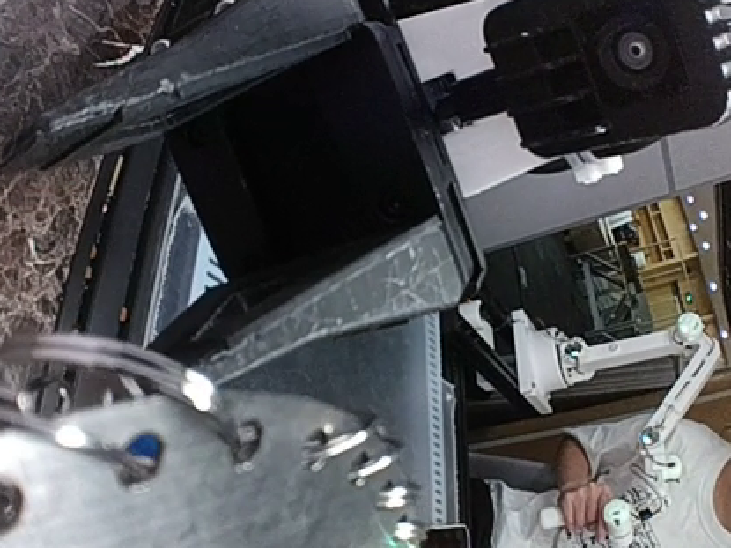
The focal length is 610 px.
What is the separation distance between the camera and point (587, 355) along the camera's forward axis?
0.966 metres

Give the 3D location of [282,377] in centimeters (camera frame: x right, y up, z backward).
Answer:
(-6.2, -7.7, -44.4)

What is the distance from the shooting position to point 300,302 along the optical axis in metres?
0.111

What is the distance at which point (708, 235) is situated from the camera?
18.687ft

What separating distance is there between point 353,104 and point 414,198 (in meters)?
0.026

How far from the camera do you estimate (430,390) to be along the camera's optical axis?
27.10 inches

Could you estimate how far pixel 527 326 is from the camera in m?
1.022

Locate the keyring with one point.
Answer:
(192, 386)

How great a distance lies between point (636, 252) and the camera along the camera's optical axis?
610.6 cm

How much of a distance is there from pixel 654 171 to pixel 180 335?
1.395m

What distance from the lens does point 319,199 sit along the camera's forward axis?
153mm

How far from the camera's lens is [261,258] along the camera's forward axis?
163mm

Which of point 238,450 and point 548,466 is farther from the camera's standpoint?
point 548,466

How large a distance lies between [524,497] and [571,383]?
212 millimetres

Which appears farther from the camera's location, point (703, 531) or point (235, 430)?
point (703, 531)

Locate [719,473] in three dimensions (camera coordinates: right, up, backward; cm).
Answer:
(58.2, -32.2, -83.8)

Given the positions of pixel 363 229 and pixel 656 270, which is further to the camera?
pixel 656 270

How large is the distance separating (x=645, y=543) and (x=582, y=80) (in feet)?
3.181
